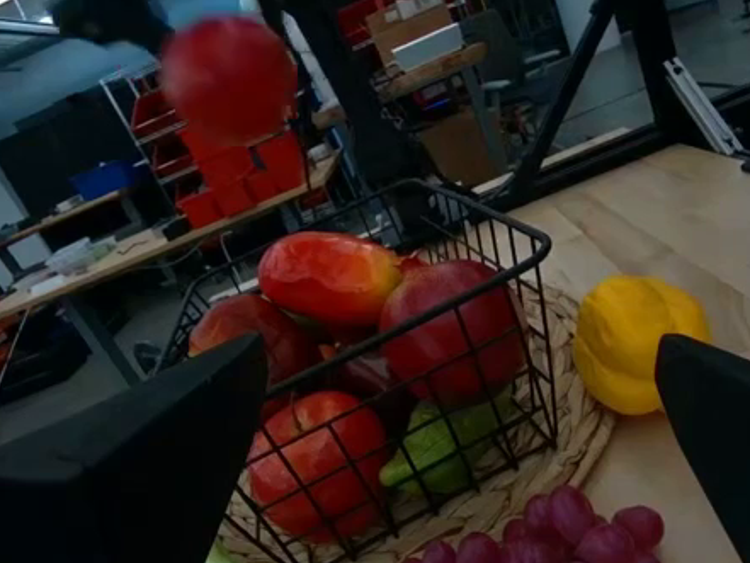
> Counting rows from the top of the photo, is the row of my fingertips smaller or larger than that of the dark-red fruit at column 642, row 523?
Smaller.
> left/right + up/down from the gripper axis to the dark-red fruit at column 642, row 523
Right: 3.2 inches, down: 5.0 inches.
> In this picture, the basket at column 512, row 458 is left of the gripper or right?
Right.
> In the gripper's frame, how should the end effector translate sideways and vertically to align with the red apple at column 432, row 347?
Left: 0.3 inches, down: 3.2 inches.
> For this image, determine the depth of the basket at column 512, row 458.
12.5 inches.
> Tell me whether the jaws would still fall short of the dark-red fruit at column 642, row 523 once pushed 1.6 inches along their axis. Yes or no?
Yes.
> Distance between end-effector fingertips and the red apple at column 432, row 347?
7.0 inches.
